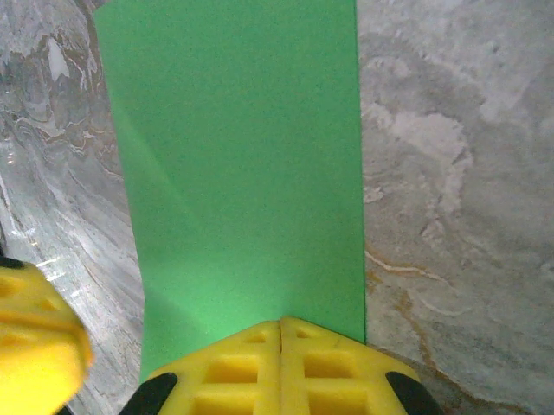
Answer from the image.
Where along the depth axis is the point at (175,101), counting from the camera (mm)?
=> 101 mm
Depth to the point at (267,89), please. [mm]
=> 77 mm
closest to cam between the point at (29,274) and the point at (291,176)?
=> the point at (291,176)
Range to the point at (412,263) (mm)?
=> 65 mm
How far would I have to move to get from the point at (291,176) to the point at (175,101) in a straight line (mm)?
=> 47 mm
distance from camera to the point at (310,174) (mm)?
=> 76 mm
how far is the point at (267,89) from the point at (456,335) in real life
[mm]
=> 64 mm
